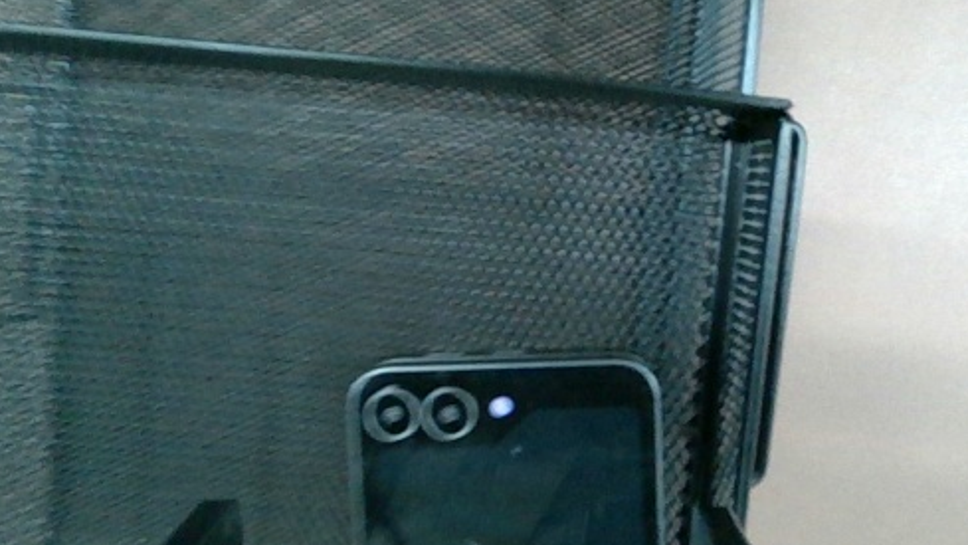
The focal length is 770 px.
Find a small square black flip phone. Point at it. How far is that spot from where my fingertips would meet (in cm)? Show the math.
Where the fingertips would meet: pixel (475, 524), depth ≈ 16.4 cm
Small square black flip phone: pixel (503, 540), depth ≈ 17.6 cm
Ahead = object depth - fingertip depth = 17.6 - 16.4 = 1.2 cm
Right of the fingertips ≈ 0.6 cm
Down from the fingertips ≈ 0.8 cm
Total distance = √(ahead² + right² + down²) = √(1.2² + 0.6² + 0.8²) = 1.6 cm
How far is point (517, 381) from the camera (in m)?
0.174
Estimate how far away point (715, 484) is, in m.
0.181
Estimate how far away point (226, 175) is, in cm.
30.1
